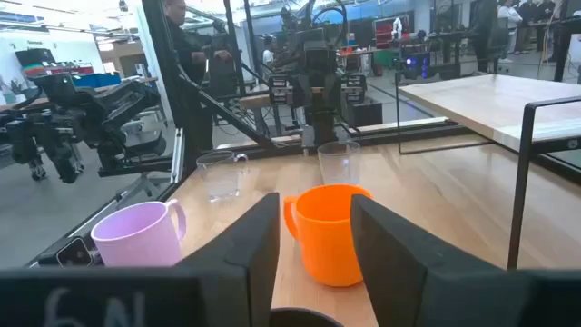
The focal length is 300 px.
In this frame, does nudging the gripper right put more distance between it and the lilac mug?
yep
The lilac mug: which way does the handle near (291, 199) have to move to get there, right or left?
left
do the fingertips overshoot the handle when the gripper goes 10 centimeters forward?
nope
